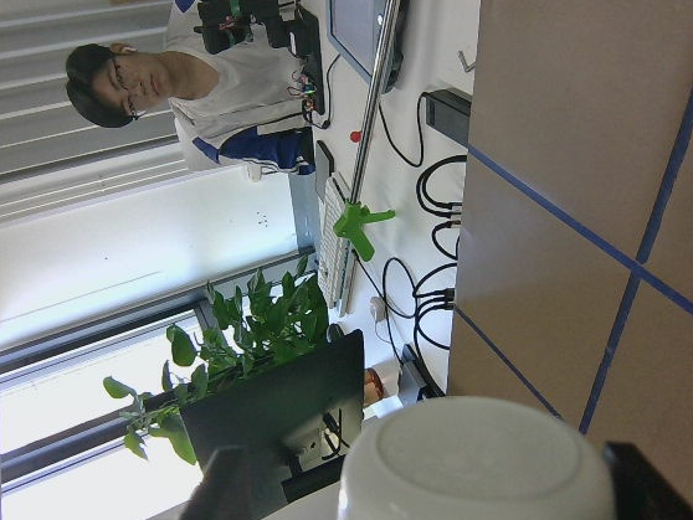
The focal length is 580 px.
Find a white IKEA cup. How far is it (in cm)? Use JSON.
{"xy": [455, 472], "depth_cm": 13.9}
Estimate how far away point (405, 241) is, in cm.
104.2
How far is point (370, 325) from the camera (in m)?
1.356
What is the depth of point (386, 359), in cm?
132.6
